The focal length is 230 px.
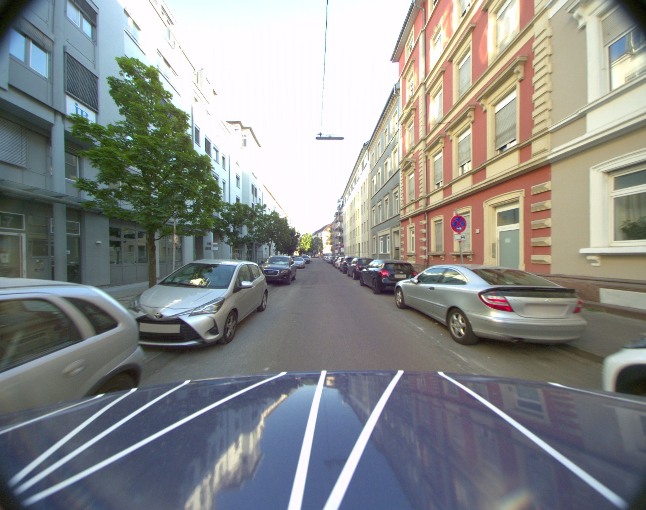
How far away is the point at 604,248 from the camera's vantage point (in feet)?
17.7

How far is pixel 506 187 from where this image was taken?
8056 mm

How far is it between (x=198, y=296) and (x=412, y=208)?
14.6m

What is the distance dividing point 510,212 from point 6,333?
36.8 feet

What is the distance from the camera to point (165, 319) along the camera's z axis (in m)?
3.51

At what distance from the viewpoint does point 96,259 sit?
10209 mm

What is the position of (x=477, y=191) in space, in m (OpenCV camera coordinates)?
(6.21, -2.69, 9.20)

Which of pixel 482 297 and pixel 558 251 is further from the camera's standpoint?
pixel 558 251

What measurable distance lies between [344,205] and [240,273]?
51.1m

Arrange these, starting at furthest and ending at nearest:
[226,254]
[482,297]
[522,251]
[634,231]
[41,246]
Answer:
[226,254]
[41,246]
[522,251]
[634,231]
[482,297]

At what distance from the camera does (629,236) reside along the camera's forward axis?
16.8ft

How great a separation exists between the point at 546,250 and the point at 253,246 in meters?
31.7

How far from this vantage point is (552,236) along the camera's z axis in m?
6.51

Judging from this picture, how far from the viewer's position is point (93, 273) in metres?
10.1

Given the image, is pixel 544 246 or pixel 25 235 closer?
pixel 544 246

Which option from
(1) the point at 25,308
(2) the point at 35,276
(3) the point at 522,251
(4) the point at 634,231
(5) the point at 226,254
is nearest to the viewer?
(1) the point at 25,308

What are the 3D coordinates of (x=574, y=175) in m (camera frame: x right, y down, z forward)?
(6.55, -2.14, 5.94)

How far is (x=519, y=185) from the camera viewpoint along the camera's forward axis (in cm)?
752

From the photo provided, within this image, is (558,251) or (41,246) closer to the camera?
(558,251)

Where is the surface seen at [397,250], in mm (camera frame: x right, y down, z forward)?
(6471, -643, 20051)

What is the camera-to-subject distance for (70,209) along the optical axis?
321 inches

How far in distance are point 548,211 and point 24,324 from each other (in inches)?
393

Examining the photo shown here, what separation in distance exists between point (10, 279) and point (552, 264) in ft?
55.7
